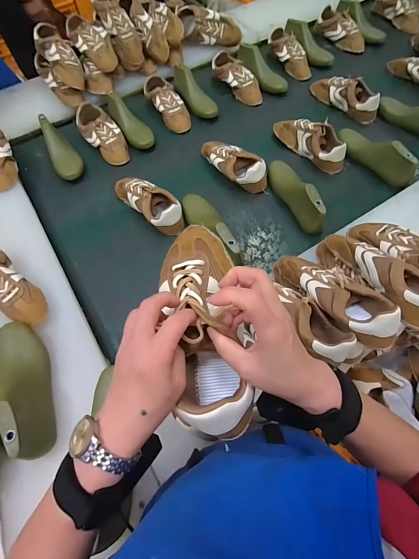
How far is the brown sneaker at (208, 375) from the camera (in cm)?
31.0
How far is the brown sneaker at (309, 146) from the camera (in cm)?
83.7
